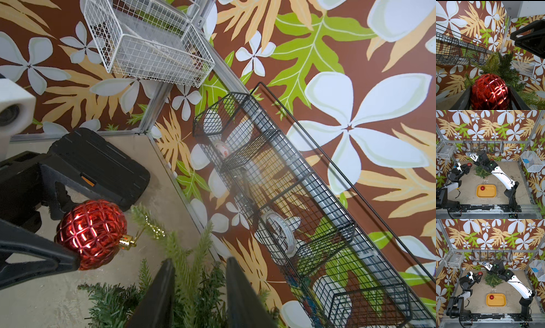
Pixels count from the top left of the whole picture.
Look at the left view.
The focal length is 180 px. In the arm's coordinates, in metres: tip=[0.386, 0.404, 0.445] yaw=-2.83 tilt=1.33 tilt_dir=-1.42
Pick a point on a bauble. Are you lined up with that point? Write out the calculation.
Bauble: at (92, 232)
Going straight down, the gripper lands at: (110, 322)
Offset right in the image ≈ -0.054 m
Offset up in the image ≈ 0.035 m
Image right, in the arm's axes = (cos(yaw), sin(yaw)) = (cos(-2.83), sin(-2.83)) = (-0.952, -0.307)
Image up, in the arm's axes = (-sin(yaw), cos(yaw)) = (0.307, -0.952)
Move = offset right × image right + offset up × image up = -0.054 × (-0.952, -0.307) + 0.035 × (0.307, -0.952) = (0.062, -0.017) m
Target = tip + move = (0.386, 0.404) + (0.062, -0.017) = (0.448, 0.387) m
Distance to move = √(0.062² + (-0.017)²) = 0.064 m
Lined up (within 0.02 m)? 0.064 ≥ 0.02, so no
